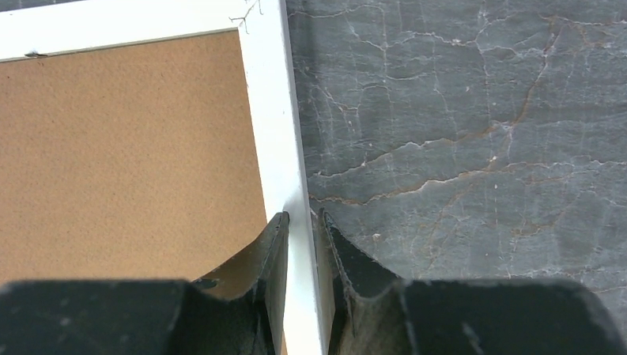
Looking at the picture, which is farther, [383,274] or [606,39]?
[606,39]

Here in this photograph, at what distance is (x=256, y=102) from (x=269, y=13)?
1.39 inches

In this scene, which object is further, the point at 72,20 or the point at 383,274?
the point at 72,20

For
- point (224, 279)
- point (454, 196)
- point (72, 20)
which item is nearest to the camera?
point (224, 279)

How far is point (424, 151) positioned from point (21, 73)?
18.9cm

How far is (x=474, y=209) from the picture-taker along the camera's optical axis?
6.90 inches

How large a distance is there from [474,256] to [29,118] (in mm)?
229

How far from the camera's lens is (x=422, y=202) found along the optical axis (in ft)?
0.575

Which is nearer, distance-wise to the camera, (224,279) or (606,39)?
(224,279)

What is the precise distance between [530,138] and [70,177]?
22.1 centimetres

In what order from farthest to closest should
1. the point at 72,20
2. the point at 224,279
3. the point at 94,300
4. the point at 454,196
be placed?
the point at 454,196, the point at 72,20, the point at 224,279, the point at 94,300

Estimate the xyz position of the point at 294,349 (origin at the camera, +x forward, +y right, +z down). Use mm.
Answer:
(175, -10, 89)

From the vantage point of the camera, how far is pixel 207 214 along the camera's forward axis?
163mm

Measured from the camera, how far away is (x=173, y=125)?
15.3 centimetres

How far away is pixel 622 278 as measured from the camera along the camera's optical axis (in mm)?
182

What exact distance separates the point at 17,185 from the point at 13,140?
0.022 m

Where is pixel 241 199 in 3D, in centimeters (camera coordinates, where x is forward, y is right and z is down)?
(16.1, -3.4, 1.1)

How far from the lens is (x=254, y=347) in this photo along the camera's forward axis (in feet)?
0.196

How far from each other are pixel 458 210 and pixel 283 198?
0.296ft

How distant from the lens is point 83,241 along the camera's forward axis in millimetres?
168

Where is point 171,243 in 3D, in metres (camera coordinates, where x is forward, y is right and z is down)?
(0.167, -0.070, 0.033)

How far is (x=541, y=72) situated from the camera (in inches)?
6.22

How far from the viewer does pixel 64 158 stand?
15.8 cm
